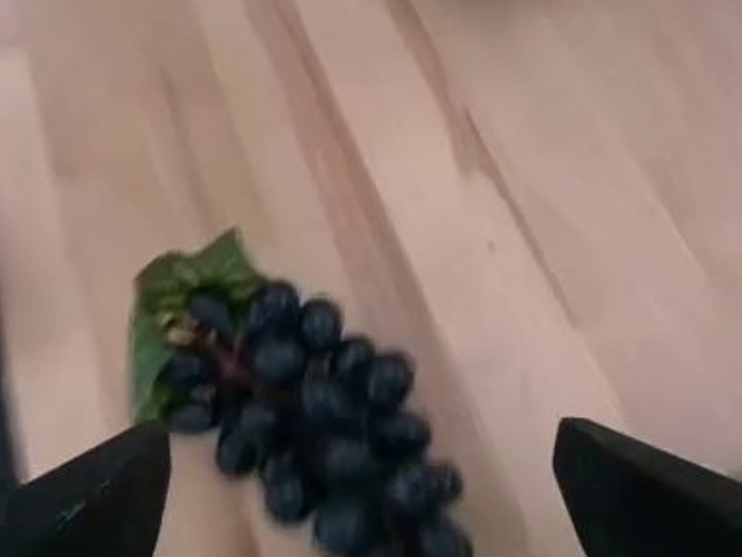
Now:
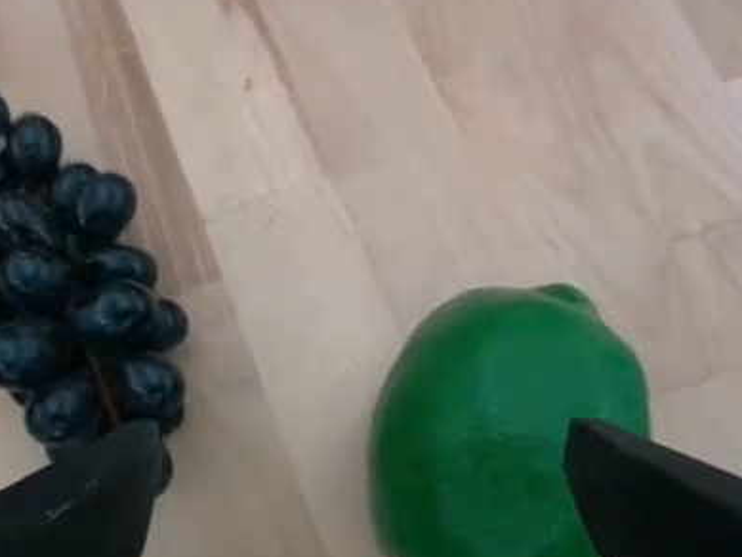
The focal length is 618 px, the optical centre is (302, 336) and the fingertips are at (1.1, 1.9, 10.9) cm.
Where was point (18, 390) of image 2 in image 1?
[337, 554]
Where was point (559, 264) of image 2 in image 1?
out of view
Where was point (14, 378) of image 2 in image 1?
[342, 549]
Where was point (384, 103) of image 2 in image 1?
[629, 257]
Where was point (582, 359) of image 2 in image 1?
out of view
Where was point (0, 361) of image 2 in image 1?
[328, 534]
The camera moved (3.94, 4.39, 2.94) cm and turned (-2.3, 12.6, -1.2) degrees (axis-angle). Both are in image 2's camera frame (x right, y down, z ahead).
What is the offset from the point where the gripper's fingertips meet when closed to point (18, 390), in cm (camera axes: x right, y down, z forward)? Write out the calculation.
Same point in image 1: (337, 554)
Lens distortion: small
With the camera's turn undone = (337, 554) rotated by (2.3, -12.6, 1.2) degrees = (196, 528)
Shift in x = 196 − 18 = 178 px
Pixels from centre = 196 − 302 = -106 px
Depth = (focal length × move right − pixels from centre × move ahead) ÷ shift = (618 × 3.94 − (-106) × 2.94) ÷ 178 = (2434.92 − (-311.64)) ÷ 178 = 2746.56 ÷ 178 = 15.4 cm
Right of the camera = (x − centre x) × depth ÷ focal length = (18 − 302) × 15.4 ÷ 618 = -7.1 cm
Down from the camera = (y − centre y) × depth ÷ focal length = (390 − 336) × 15.4 ÷ 618 = 1.3 cm
From the fingertips = (right, down, depth) − fingertips = (-7.1, 1.3, 15.4) − (1.1, 1.9, 10.9) = (-8.2, -0.6, 4.5) cm
Between the fingers? no
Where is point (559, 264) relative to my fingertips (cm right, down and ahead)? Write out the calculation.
Same point in image 1: out of view, so can't triangulate
Depth ≈ 19.9 cm
Right of the camera = (x − centre x) × depth ÷ focal length = (559 − 302) × 19.9 ÷ 618 = 8.3 cm
Down from the camera = (y − centre y) × depth ÷ focal length = (264 − 336) × 19.9 ÷ 618 = -2.3 cm
From the fingertips = (right, down, depth) − fingertips = (8.3, -2.3, 19.9) − (1.1, 1.9, 10.9) = (7.2, -4.2, 9.0) cm
Between the fingers? no
